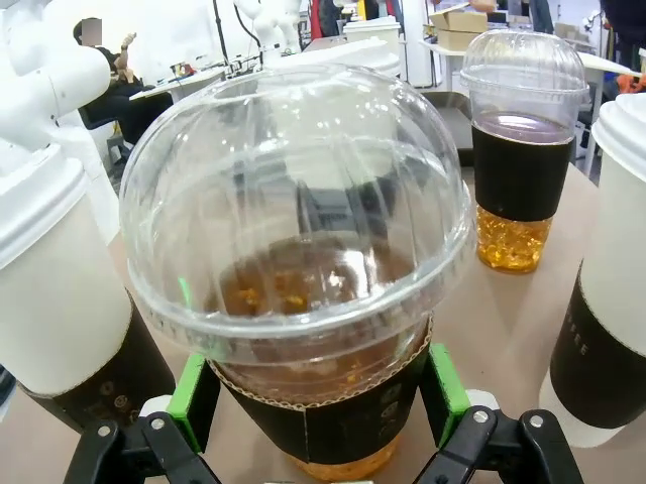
From the viewpoint of this photo, the cardboard box at (459, 17) is 49.9 inches away.
In this photo, of pixel (231, 430) and pixel (513, 453), the more distant one is pixel (231, 430).
The camera sees pixel (513, 421) at a depth of 3.5 inches.
